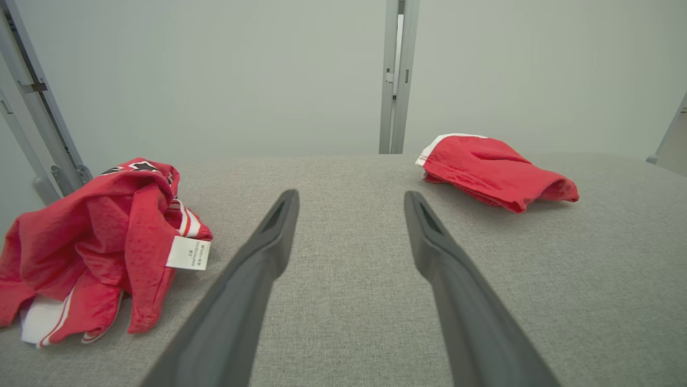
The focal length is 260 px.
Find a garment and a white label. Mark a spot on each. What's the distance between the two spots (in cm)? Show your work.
Garment: pixel (466, 160), depth ≈ 33.5 cm
White label: pixel (189, 250), depth ≈ 22.9 cm
Difference in the image plane ≈ 30.6 cm
Depth difference = 33.5 − 22.9 = 10.6 cm
Straight-line distance = √(difference in the image plane² + depth difference²) = √(30.6² + 10.6²) = 32.4 cm
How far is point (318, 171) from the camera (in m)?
0.446
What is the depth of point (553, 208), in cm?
34.4
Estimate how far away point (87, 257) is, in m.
0.209
